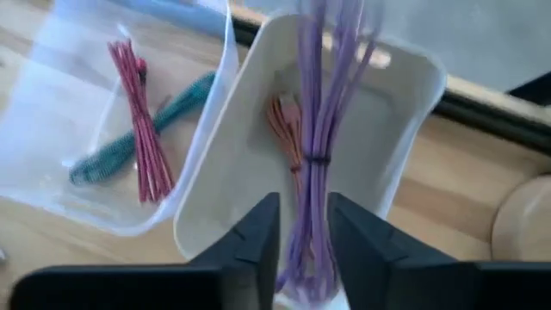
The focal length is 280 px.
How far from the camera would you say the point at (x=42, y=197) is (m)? 0.281 meters
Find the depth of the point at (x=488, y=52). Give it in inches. 44.7 inches
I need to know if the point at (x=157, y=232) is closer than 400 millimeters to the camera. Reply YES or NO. YES
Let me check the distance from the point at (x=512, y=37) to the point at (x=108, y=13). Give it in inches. 57.5 inches
